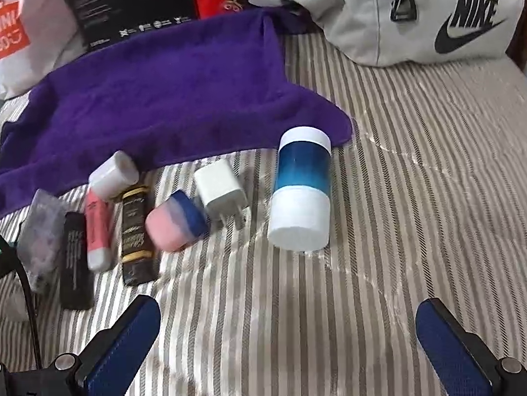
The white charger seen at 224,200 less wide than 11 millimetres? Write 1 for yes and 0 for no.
0
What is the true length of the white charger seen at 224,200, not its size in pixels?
39 millimetres
